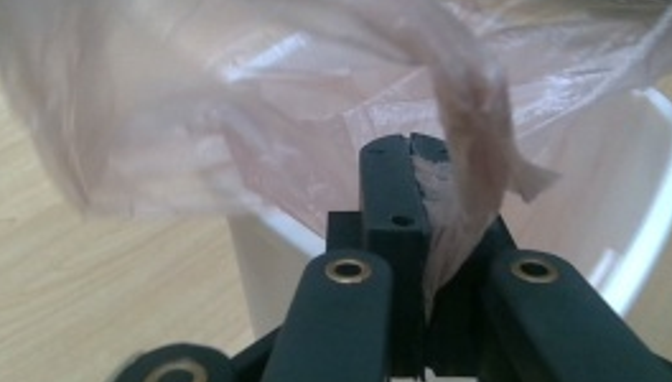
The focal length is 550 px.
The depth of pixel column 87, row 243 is 12.5 inches.
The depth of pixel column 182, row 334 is 11.1 inches.
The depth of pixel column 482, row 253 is 3.2 inches.
